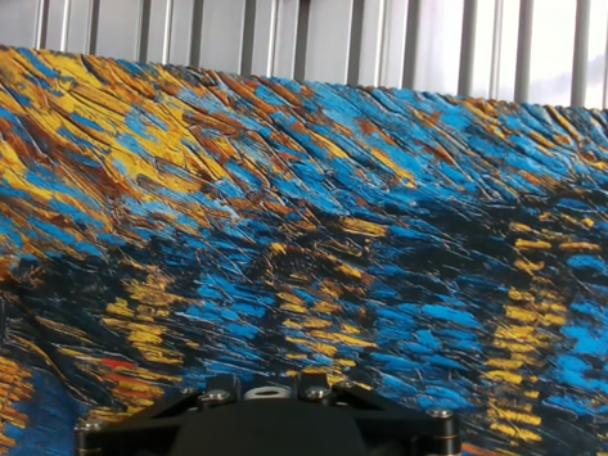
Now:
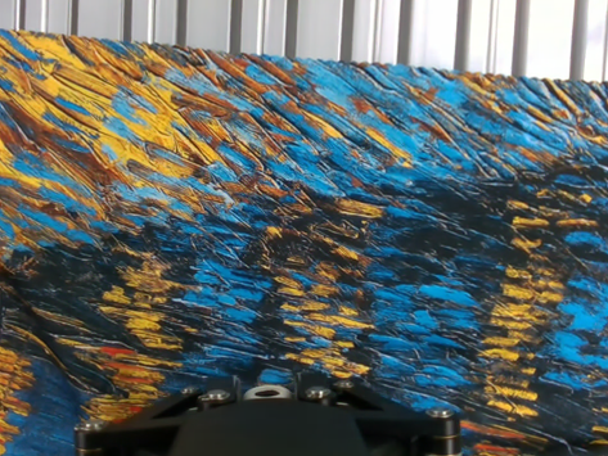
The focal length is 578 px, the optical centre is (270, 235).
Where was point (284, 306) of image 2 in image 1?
[286, 322]
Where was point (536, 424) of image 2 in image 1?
[540, 449]
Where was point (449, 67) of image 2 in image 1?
[452, 92]
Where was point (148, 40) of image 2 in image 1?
[163, 61]
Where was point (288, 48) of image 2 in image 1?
[297, 72]
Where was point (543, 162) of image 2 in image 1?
[545, 186]
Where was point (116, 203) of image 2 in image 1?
[124, 216]
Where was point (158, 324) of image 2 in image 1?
[160, 337]
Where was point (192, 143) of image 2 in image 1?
[200, 159]
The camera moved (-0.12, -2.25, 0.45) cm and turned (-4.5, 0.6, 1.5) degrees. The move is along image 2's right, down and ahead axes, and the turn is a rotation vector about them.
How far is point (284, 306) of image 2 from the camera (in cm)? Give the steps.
In image 1: (286, 322)
Lens distortion: small
With the camera's turn undone = (286, 322) rotated by (4.5, -0.6, -1.5) degrees = (281, 276)
Parallax in y = 276 − 306 = -30 px
Pixels from centre = 276 − 235 = 41 px
Depth = (focal length × move down − pixels from centre × move ahead) / parallax = (578 × (-2.25) − 41 × 0.45) / (-30) = (-1300.5 − 18.45) / (-30) = -1318.95 / (-30) = 44.0 cm
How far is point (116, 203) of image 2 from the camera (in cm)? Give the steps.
In image 1: (124, 216)
Lens distortion: small
With the camera's turn undone = (124, 216) rotated by (4.5, -0.6, -1.5) degrees = (116, 174)
Parallax in y = 174 − 203 = -29 px
Pixels from centre = 174 − 235 = -61 px
Depth = (focal length × move down − pixels from centre × move ahead) / parallax = (578 × (-2.25) − (-61) × 0.45) / (-29) = (-1300.5 − (-27.45)) / (-29) = -1273.05 / (-29) = 43.9 cm
